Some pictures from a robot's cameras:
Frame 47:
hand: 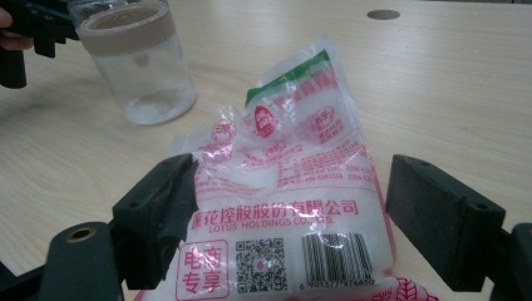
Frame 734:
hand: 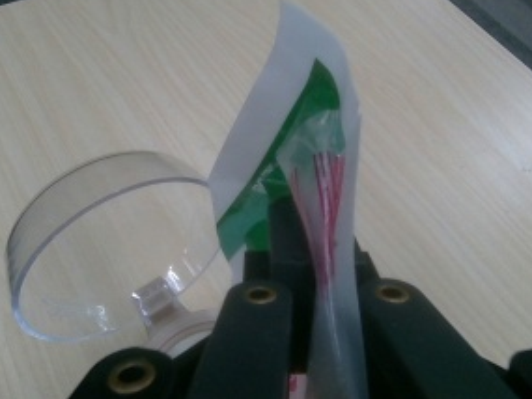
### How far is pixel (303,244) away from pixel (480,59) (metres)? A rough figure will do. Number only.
0.44

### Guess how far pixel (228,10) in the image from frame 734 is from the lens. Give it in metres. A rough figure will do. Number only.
0.42

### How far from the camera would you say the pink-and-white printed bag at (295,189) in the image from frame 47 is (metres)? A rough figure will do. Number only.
0.14

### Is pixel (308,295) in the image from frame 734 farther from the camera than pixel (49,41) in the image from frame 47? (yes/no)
no

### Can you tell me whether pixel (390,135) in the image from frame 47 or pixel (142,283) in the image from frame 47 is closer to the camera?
pixel (142,283) in the image from frame 47

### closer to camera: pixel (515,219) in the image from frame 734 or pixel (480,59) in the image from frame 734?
pixel (515,219) in the image from frame 734

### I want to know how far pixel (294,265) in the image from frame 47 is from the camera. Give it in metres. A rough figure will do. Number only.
0.11

